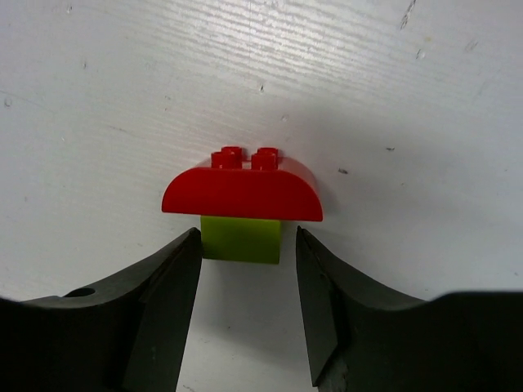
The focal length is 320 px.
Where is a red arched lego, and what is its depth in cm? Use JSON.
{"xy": [267, 187], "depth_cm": 11.7}
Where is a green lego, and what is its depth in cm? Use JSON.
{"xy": [230, 238], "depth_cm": 12.6}
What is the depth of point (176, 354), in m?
0.106
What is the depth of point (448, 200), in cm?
14.2
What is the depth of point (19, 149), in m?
0.161
